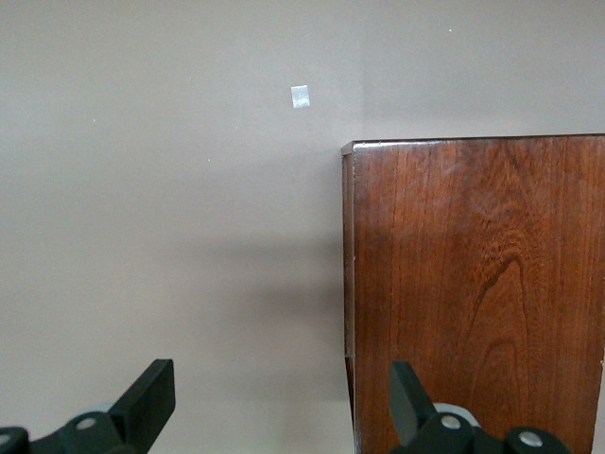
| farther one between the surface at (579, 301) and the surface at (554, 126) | surface at (554, 126) |
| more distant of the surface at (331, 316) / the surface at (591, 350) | surface at (331, 316) |
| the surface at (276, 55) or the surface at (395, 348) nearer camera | surface at (395, 348) |
